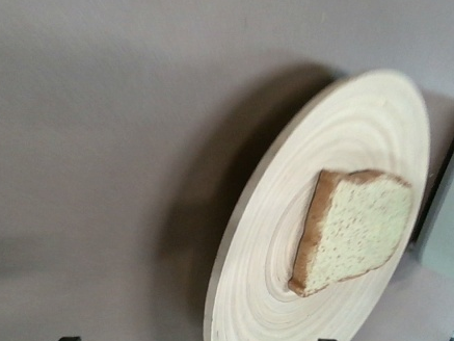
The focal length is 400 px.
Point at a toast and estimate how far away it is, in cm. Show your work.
Position in the image: (355, 229)
Endpoints: (340, 281), (370, 170)
Size in the image = sqrt((370 - 340)^2 + (281 - 170)^2) = 115 px
True size ≈ 11.0 cm
Depth = focal length * true size / size in the image = 400 * 11.0 / 115 = 38.3 cm
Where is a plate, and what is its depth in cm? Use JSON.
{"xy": [305, 340], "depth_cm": 40.6}
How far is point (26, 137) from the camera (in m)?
0.18
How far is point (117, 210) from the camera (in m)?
0.23
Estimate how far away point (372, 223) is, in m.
0.39
